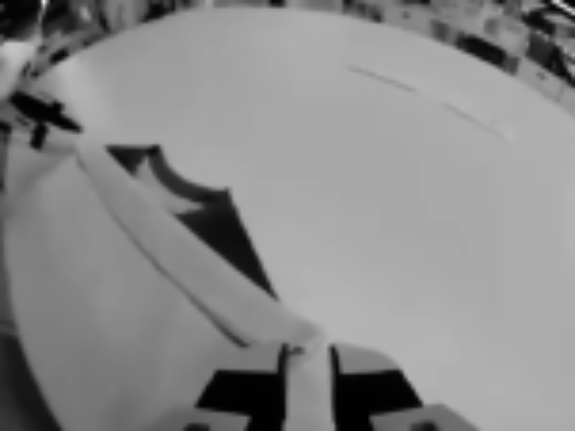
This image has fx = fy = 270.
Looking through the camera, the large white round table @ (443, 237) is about 189 mm away.
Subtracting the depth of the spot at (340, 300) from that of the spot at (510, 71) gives 1381 mm.
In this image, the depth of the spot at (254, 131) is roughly 283 mm.
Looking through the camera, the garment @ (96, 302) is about 152 mm away.
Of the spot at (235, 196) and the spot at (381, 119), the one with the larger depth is the spot at (381, 119).
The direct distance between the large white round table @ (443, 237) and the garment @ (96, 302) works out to 266 mm.
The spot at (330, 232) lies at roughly 195 mm from the camera.
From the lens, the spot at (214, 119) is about 303 mm away.
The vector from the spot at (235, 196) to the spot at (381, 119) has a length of 200 mm.
